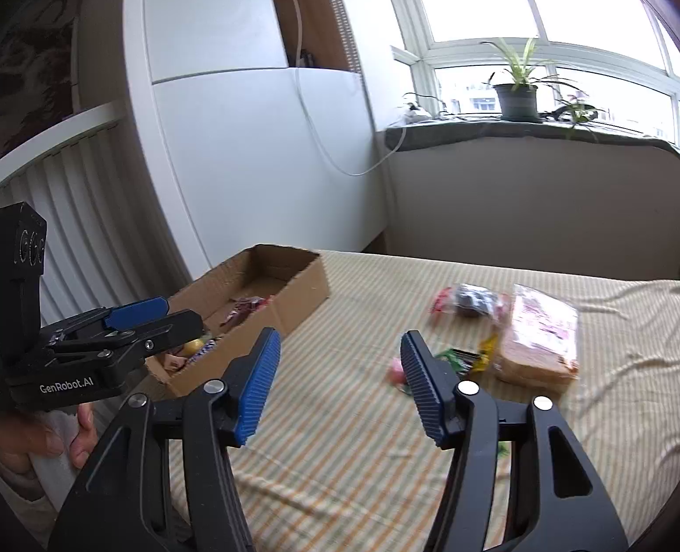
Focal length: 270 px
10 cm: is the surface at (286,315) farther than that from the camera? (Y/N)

Y

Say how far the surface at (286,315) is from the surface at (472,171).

about 62.3 cm

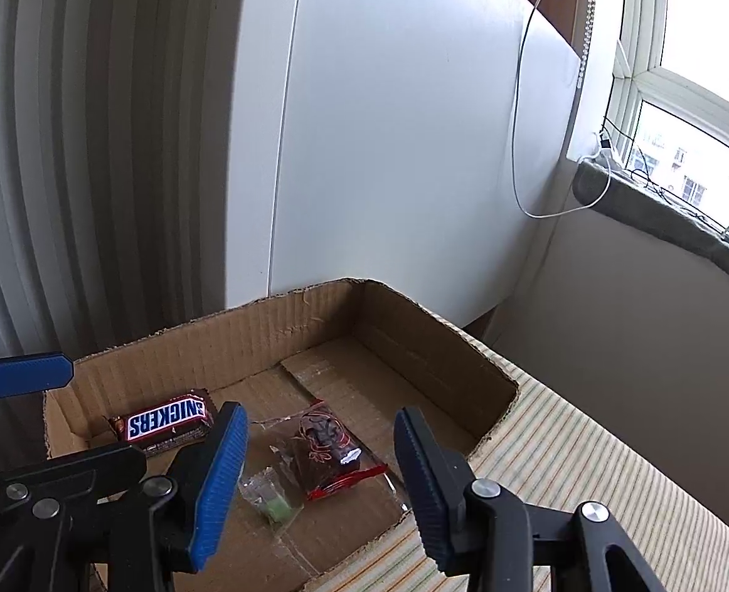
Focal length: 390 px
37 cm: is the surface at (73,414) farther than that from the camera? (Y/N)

N

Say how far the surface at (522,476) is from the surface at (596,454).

about 8.9 cm

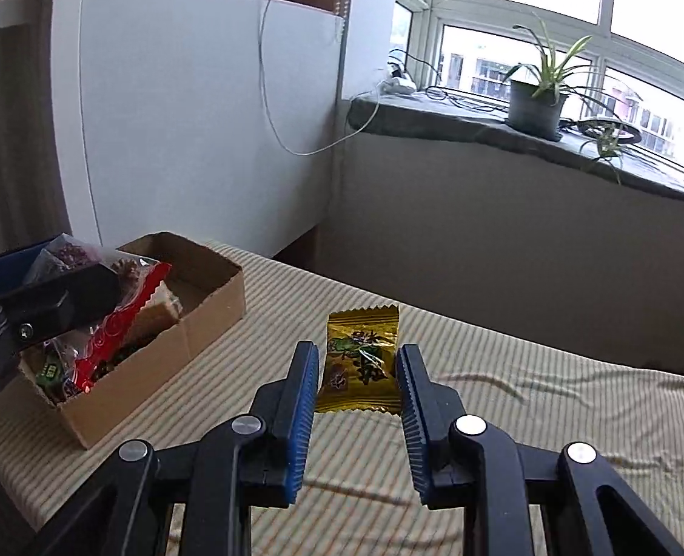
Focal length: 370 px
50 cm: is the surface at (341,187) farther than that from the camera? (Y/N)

Y

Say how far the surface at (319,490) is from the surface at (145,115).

about 44.5 cm

